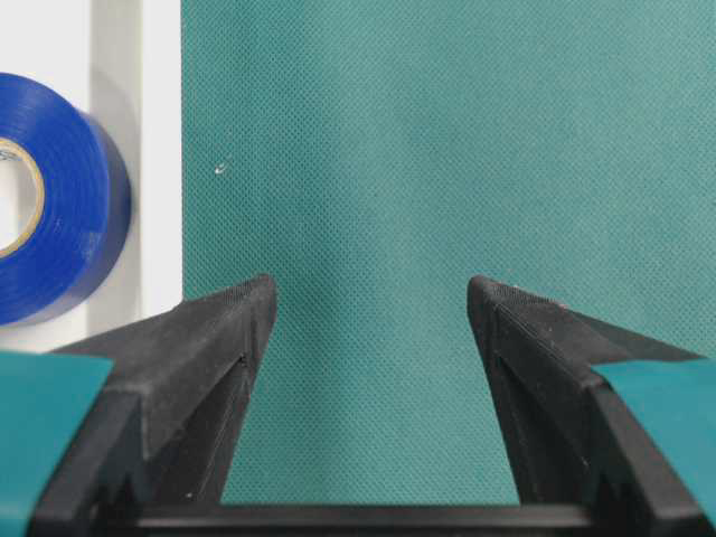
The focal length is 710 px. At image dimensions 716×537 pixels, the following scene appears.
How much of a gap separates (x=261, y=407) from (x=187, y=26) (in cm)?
12.4

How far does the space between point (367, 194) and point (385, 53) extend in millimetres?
46

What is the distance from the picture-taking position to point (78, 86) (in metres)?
0.229

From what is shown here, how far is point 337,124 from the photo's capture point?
8.81 inches

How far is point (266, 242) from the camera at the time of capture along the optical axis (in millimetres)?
222

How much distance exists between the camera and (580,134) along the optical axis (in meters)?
0.219

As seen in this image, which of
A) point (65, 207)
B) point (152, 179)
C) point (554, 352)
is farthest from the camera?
point (65, 207)

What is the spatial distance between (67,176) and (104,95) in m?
0.036

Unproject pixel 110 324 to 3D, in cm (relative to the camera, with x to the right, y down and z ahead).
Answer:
(-7.3, 1.9, 22.1)

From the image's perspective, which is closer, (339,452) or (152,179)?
(152,179)

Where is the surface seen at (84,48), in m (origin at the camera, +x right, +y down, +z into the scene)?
(-0.085, -0.070, 0.230)

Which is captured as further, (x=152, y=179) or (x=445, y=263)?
(x=445, y=263)

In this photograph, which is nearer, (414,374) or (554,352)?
(554,352)

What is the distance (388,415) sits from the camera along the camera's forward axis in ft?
0.703

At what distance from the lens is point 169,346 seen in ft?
0.316

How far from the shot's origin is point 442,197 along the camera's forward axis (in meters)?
0.220

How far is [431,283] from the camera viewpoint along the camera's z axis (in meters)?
0.217

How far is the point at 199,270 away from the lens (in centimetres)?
22.2

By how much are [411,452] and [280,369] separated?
4.6 centimetres

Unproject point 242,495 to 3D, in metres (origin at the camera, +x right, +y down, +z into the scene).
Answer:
(-0.031, 0.070, 0.214)

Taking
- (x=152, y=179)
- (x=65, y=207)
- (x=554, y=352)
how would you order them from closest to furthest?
(x=554, y=352), (x=152, y=179), (x=65, y=207)

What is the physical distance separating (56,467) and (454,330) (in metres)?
0.161

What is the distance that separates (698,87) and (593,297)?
0.240 ft
